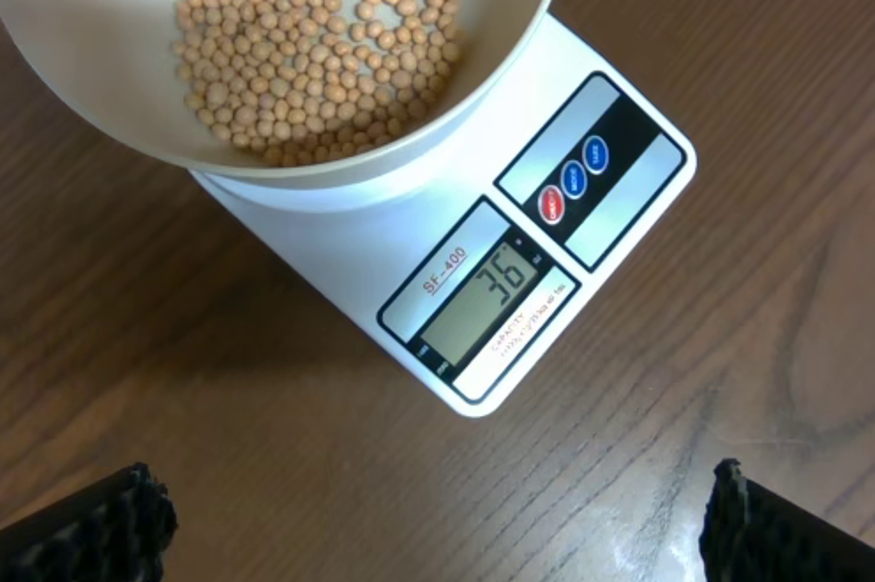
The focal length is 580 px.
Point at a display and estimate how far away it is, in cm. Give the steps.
Location: (501, 279)
Edges: (436, 350), (523, 258)
Span in pixels = sqrt((523 - 436)^2 + (350 - 258)^2) = 127 px
Actual span ≈ 5.3 cm
Depth = focal length * actual span / span in pixels = 580 * 5.3 / 127 = 24.2 cm
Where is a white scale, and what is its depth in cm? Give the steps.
Location: (463, 268)
Edges: (335, 303), (573, 36)
Span in pixels = sqrt((573 - 335)^2 + (303 - 36)^2) = 358 px
Actual span ≈ 15.3 cm
Depth = focal length * actual span / span in pixels = 580 * 15.3 / 358 = 24.8 cm
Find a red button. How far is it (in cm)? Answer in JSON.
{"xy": [549, 196], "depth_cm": 24.2}
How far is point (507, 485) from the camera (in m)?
0.25
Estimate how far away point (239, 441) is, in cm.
24.7
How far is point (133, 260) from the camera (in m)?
0.26
